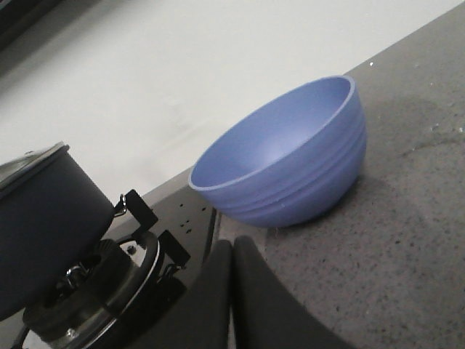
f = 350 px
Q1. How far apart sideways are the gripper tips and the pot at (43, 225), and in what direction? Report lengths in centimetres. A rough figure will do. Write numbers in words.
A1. Left: fifteen centimetres.

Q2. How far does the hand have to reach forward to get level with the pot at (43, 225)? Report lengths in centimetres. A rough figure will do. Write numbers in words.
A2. Sixteen centimetres.

